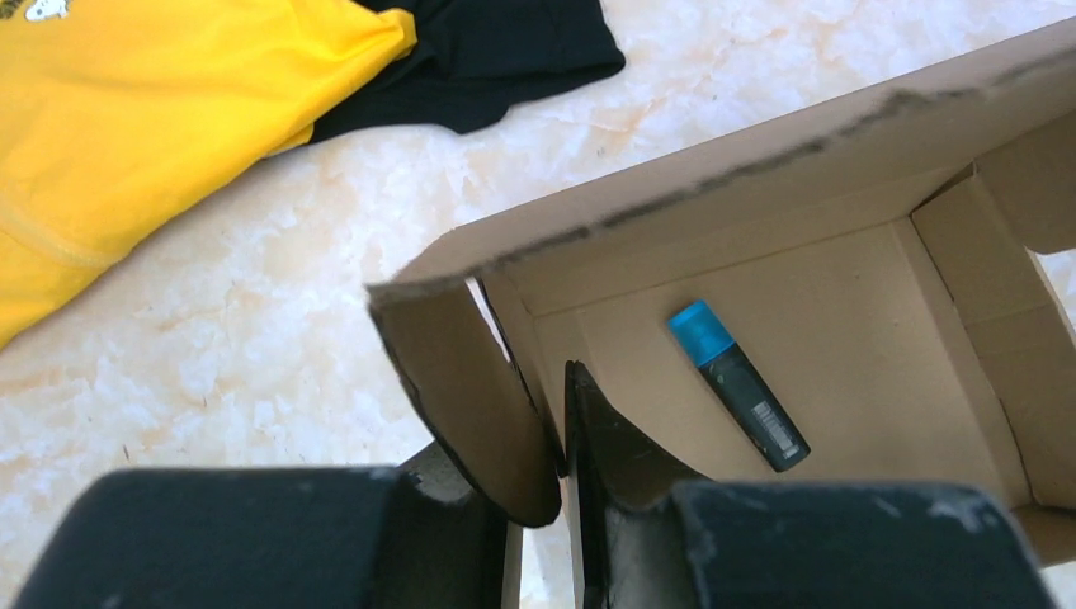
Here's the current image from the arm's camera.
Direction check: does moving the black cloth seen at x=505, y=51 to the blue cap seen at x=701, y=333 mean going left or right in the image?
right

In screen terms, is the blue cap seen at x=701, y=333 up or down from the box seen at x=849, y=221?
down

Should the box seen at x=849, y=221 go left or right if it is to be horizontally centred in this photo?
left

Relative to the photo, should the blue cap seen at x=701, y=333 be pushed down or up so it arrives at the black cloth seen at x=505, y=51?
up

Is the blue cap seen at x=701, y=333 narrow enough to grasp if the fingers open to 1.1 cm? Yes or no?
no

